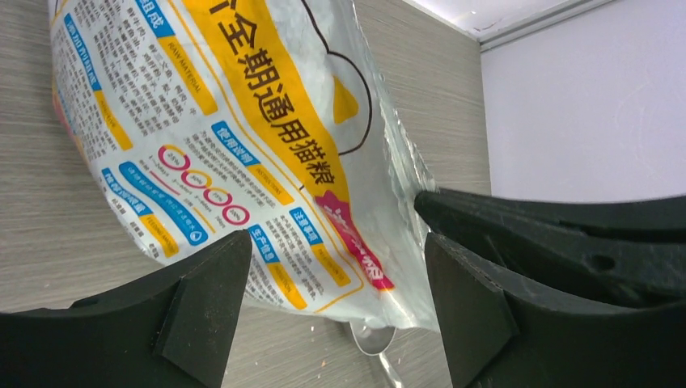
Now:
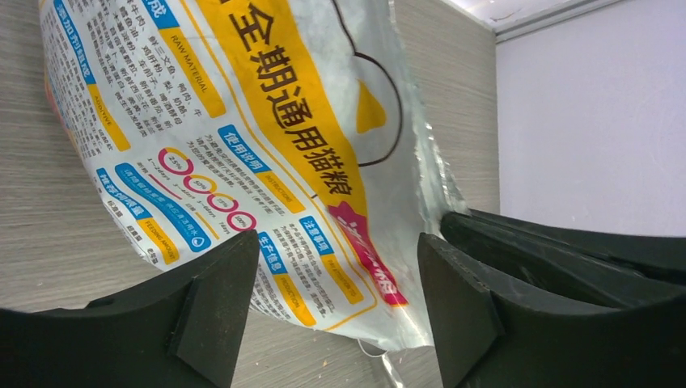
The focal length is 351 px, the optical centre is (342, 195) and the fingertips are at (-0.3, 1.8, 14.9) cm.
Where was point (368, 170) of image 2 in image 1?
[347, 158]
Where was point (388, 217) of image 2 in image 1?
[367, 199]
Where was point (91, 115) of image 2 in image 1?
[96, 119]
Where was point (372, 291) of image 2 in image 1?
[359, 275]
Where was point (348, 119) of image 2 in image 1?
[326, 111]
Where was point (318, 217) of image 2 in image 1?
[306, 208]
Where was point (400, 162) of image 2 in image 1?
[373, 145]
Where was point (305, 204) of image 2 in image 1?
[293, 195]
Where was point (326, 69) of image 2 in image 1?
[304, 67]
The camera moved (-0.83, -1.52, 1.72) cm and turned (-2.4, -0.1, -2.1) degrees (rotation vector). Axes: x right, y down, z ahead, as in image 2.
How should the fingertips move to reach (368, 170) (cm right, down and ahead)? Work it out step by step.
In image 1: (347, 158)
Lens distortion: small
Corrected for the turn = (347, 158) rotated by (2.4, 0.1, 2.1) degrees = (349, 143)
Parallax in y = 143 - 170 = -27 px
Pixels from centre = 143 - 195 = -52 px
Depth = (focal length × move down - pixels from centre × move ahead) / parallax = (351 × (-1.52) - (-52) × 1.72) / (-27) = (-533.52 - (-89.44)) / (-27) = -444.08 / (-27) = 16.4 cm
Right of the camera = (x - centre x) × depth / focal length = (368 - 342) × 16.4 / 351 = 1.2 cm
Down from the camera = (y - centre y) × depth / focal length = (170 - 195) × 16.4 / 351 = -1.2 cm
From the fingertips = (right, down, depth) - fingertips = (1.2, -1.2, 16.4) - (-0.3, 1.8, 14.9) = (1.5, -3.0, 1.5) cm
Between the fingers? no
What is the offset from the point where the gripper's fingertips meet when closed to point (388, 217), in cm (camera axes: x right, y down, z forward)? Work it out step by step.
In image 1: (367, 199)
Lens distortion: small
Corrected for the turn = (367, 199) rotated by (2.4, 0.1, 2.1) degrees = (368, 185)
Parallax in y = 185 - 217 = -32 px
Pixels from centre = 185 - 195 = -10 px
Depth = (focal length × move down - pixels from centre × move ahead) / parallax = (351 × (-1.52) - (-10) × 1.72) / (-32) = (-533.52 - (-17.2)) / (-32) = -516.32 / (-32) = 16.1 cm
Right of the camera = (x - centre x) × depth / focal length = (388 - 342) × 16.1 / 351 = 2.1 cm
Down from the camera = (y - centre y) × depth / focal length = (217 - 195) × 16.1 / 351 = 1.0 cm
From the fingertips = (right, down, depth) - fingertips = (2.1, 1.0, 16.1) - (-0.3, 1.8, 14.9) = (2.4, -0.8, 1.2) cm
Between the fingers? maybe
